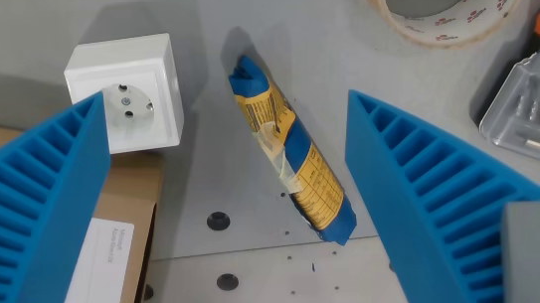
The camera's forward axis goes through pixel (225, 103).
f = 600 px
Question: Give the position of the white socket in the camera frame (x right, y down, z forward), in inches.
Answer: (-2.3, -0.3, 14.9)

